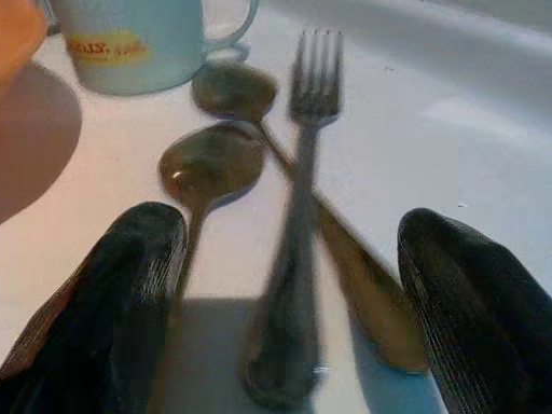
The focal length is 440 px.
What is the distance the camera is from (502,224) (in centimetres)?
15.6

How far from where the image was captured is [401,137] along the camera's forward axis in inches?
7.63

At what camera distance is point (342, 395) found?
0.11 m

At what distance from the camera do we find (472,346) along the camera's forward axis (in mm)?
71

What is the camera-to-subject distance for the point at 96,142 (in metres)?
0.20

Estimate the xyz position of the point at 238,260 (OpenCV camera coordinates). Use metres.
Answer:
(-0.012, 0.017, 0.144)

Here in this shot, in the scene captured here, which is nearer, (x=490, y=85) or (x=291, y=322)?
(x=291, y=322)

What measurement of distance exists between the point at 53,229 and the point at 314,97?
13.2 cm

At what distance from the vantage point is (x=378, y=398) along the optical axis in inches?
4.41

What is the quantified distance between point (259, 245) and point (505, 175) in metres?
0.10

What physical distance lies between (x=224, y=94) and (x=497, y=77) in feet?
0.43

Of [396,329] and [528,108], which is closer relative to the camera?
[396,329]

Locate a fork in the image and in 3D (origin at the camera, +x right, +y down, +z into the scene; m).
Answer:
[299,178], at (0.009, -0.011, 0.172)

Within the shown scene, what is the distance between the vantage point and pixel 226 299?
13.3 cm

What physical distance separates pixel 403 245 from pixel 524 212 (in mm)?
83

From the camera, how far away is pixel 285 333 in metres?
0.12

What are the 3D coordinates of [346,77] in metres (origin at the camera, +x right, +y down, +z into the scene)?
(0.038, -0.069, 0.234)

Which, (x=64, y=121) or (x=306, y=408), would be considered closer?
(x=306, y=408)
